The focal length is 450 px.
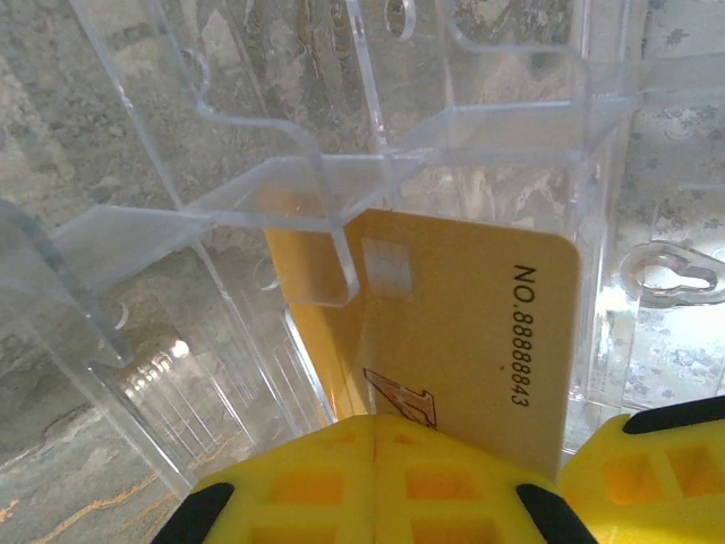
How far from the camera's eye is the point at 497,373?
0.067 m

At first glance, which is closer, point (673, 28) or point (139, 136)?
point (139, 136)

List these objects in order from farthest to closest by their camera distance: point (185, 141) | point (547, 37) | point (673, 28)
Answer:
point (673, 28) > point (547, 37) > point (185, 141)

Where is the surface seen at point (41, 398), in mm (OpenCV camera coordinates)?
(-61, 23, 82)

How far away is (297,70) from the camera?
11.0 centimetres

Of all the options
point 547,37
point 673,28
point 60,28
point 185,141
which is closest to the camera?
point 60,28

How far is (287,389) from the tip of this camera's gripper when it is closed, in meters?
0.047

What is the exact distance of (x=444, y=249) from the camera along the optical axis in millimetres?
66

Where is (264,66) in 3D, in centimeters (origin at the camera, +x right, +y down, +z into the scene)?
(-2.4, -4.8, 10.2)

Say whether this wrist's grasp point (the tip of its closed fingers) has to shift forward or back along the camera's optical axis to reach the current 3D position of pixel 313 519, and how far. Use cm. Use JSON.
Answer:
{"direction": "back", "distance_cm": 3.6}

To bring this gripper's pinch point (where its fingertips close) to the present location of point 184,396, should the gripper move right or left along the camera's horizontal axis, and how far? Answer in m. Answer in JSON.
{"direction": "left", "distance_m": 0.045}

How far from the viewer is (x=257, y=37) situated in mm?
99

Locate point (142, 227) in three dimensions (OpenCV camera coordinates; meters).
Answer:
(-0.045, -0.009, 0.089)

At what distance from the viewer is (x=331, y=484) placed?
0.070 metres

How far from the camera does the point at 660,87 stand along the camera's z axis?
0.398 metres

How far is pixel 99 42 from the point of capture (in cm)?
7.6

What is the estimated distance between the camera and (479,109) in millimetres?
183

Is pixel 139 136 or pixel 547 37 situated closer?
pixel 139 136

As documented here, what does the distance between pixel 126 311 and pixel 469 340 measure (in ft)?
0.226

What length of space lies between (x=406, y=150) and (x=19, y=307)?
0.369 feet

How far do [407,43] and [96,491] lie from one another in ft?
0.476

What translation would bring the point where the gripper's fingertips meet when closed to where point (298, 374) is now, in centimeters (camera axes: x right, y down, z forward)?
(-2.2, -0.4, 4.2)

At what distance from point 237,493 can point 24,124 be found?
0.067 metres

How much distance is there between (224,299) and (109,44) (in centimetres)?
5.7

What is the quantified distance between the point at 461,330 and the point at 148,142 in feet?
0.227

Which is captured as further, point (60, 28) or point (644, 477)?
point (644, 477)

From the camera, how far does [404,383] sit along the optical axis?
8.0 centimetres
